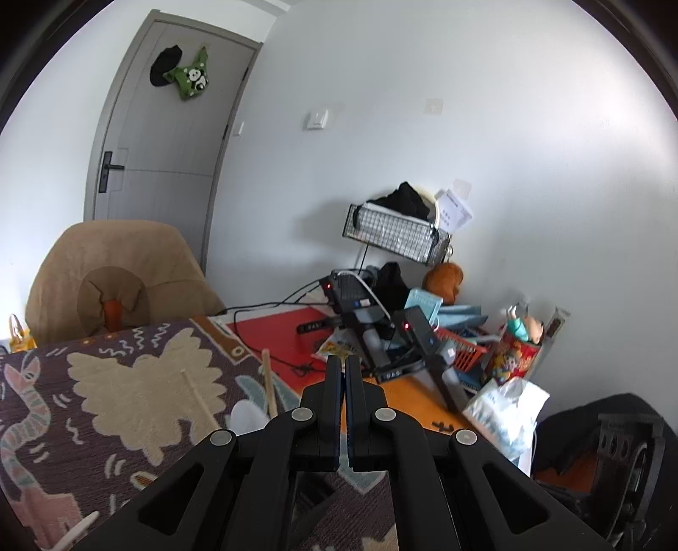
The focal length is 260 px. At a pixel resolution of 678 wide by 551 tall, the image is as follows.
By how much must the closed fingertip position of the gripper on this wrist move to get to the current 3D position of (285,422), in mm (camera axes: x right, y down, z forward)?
(-18, 6, -55)

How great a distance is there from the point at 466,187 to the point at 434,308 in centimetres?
36.9

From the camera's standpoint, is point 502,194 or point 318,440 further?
point 502,194

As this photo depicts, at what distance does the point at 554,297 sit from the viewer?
49.7 centimetres

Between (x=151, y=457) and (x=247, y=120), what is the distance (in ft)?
5.24

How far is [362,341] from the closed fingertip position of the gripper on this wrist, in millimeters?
357

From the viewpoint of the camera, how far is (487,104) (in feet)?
1.68

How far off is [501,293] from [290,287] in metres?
0.80

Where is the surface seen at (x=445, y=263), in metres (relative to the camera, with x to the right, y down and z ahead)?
(0.272, -0.082, 0.638)

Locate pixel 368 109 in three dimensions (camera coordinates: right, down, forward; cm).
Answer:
(9.7, -65.1, 74.9)

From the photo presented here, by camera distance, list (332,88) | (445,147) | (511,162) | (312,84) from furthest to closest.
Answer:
(312,84) → (332,88) → (445,147) → (511,162)

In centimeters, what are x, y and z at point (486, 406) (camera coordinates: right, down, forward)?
(23.1, 17.7, 34.2)

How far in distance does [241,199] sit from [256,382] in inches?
46.59

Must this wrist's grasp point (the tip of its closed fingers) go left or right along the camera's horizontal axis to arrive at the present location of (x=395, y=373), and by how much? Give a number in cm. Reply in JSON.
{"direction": "right", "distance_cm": 8.6}

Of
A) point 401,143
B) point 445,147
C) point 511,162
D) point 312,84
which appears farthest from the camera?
point 312,84

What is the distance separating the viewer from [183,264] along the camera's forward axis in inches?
20.52

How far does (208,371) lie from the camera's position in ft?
1.16

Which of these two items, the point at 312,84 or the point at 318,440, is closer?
the point at 318,440

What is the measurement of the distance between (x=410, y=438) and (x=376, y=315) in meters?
0.43

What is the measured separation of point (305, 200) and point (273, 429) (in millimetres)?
1002

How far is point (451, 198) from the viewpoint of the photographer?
0.64 m

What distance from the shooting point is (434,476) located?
5.1 centimetres

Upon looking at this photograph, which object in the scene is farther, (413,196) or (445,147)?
(445,147)

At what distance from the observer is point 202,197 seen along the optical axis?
1424 mm

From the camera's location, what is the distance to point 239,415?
15.2 centimetres

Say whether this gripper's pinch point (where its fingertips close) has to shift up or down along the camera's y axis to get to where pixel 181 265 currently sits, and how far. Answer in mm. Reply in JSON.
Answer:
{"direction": "up", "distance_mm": 102}

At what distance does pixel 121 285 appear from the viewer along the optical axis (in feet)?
1.50
